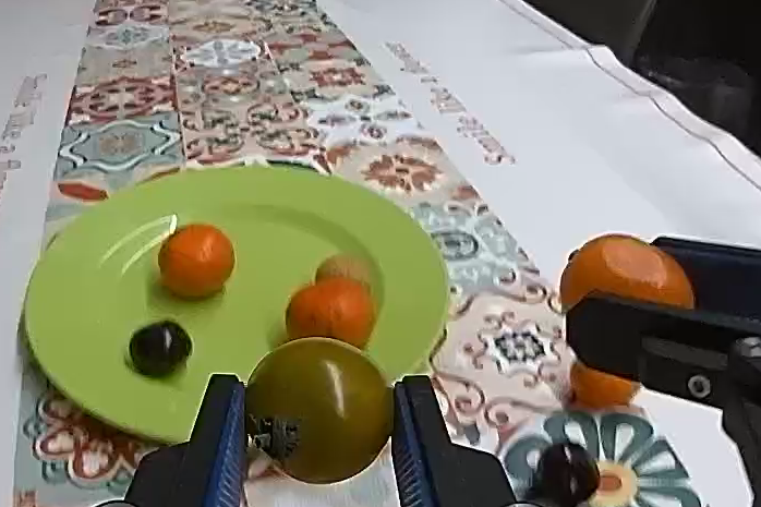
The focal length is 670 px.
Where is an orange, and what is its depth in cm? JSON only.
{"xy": [195, 257], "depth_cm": 33.2}
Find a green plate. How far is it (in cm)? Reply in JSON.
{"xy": [93, 292], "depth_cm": 33.7}
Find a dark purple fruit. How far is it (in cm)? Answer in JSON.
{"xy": [159, 347], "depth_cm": 29.1}
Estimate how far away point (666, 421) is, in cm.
28.2
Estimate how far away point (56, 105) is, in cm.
56.9
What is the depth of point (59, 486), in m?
0.25
